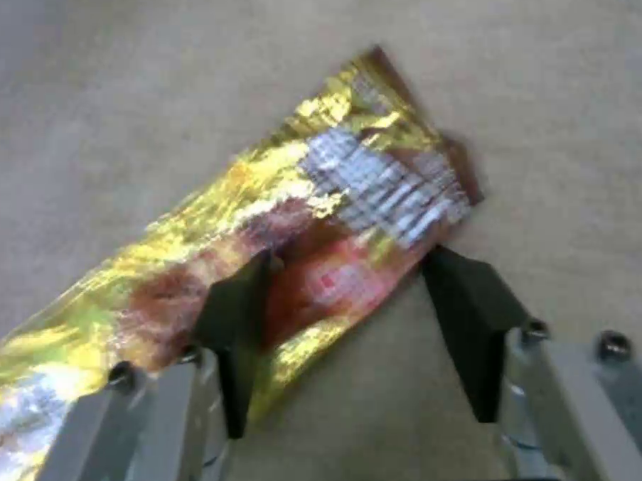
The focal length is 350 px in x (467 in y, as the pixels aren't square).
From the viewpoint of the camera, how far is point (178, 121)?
151 mm

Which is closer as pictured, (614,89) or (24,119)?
(614,89)

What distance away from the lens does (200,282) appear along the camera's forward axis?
123mm

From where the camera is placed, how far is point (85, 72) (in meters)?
0.169

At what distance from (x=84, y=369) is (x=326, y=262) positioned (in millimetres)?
86

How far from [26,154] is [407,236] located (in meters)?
0.175

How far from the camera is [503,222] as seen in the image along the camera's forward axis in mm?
118

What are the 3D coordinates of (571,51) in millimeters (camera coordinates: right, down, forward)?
(94, -53, 130)

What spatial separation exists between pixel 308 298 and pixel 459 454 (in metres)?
0.059

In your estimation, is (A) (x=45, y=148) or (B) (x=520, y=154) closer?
(B) (x=520, y=154)

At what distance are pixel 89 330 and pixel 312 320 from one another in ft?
0.251

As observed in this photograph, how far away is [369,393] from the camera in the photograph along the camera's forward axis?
116 millimetres

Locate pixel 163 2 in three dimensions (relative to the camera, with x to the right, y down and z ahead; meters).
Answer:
(-0.079, -0.090, 0.173)

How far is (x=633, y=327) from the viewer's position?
4.08 inches

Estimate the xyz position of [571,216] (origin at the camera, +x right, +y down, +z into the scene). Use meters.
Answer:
(0.082, -0.006, 0.115)

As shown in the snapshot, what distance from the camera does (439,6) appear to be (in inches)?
5.71

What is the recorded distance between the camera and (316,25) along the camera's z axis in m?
0.152

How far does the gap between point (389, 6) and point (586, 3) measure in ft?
0.246

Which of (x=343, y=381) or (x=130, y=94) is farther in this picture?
(x=130, y=94)

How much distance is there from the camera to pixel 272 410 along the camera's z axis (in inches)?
4.77

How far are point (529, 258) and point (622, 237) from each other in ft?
0.093
